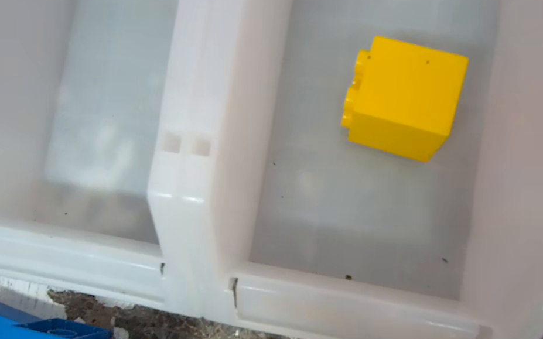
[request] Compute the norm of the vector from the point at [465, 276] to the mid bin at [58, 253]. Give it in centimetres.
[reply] 17.6
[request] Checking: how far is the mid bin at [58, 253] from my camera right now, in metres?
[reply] 0.162
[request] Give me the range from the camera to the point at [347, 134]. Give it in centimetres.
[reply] 19.7
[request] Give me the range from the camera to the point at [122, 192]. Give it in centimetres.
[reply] 20.8
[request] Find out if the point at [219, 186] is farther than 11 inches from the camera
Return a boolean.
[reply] False
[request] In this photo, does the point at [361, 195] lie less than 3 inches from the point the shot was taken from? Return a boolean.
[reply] False
